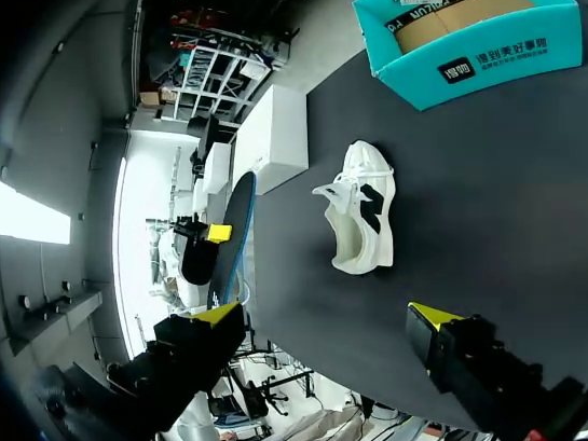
How far is the held insole at column 235, row 230 from the surface at column 234, row 370 in cm? Digits only.
532.1

Which lies at the greater depth: the held insole at column 235, row 230 or the surface at column 353, row 116?
surface at column 353, row 116

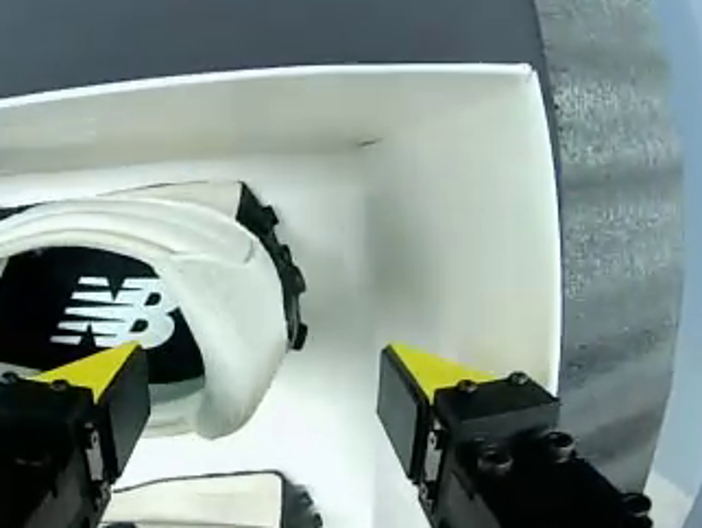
How far is the surface at column 192, row 324 from the surface at column 365, row 62 in cm? Digits only.
16.2

Which lies at the greater depth: the pale shoe at column 86, row 313 or the surface at column 66, row 378?
pale shoe at column 86, row 313

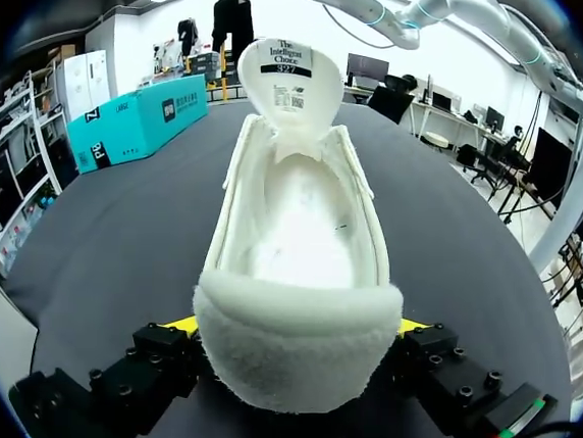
How far is the surface at column 422, row 330 from the heel collar at column 297, row 326 in cm? Digits only.
5.7

Which lies at the greater depth: the heel collar at column 297, row 326 or the surface at column 410, row 177?
surface at column 410, row 177

